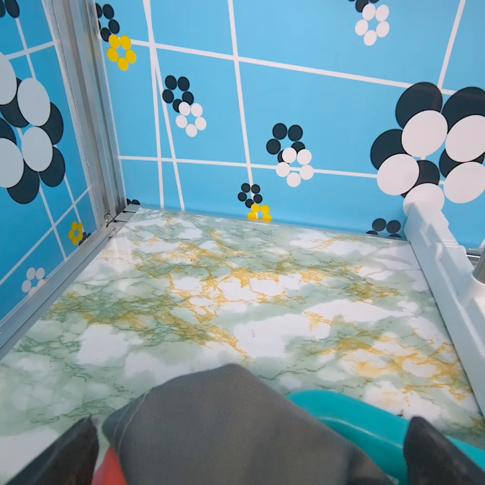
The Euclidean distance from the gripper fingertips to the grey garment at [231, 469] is 0.010 m.
